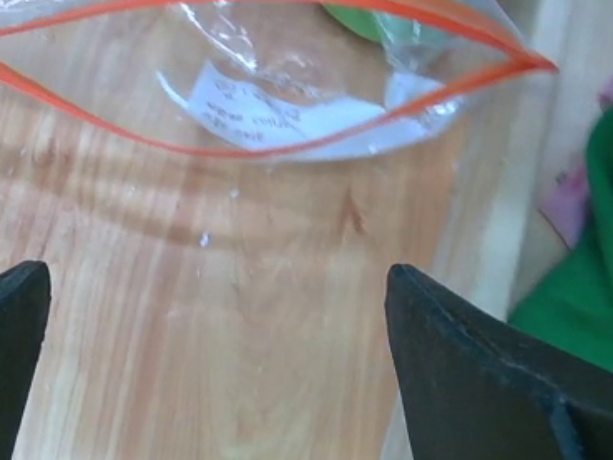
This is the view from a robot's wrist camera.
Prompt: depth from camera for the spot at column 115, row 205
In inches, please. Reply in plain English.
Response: Looking through the camera, the spot at column 115, row 205 is about 11.4 in away.

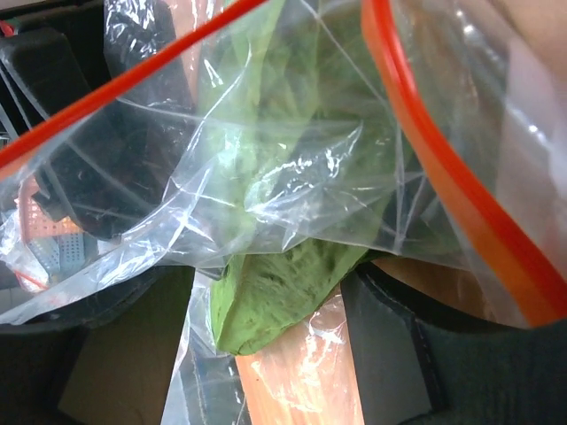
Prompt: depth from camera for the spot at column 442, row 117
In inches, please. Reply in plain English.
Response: Looking through the camera, the spot at column 442, row 117 is about 4.5 in away.

